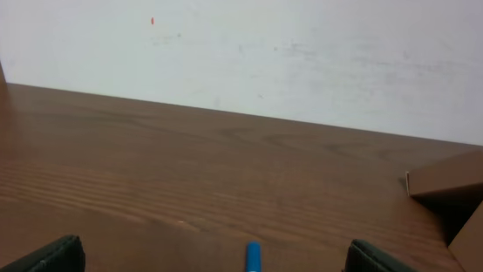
**Question:** If the end effector should aim straight at the blue marker, what in-plane move is needed, in inches? No need to be exact.
**Answer:** 2 in to the right, 6 in down

**Question:** Report the distance the blue marker lies ahead of the fingertips along the gripper's heading. Give it in inches. No need to be exact.
**Answer:** Approx. 5 in

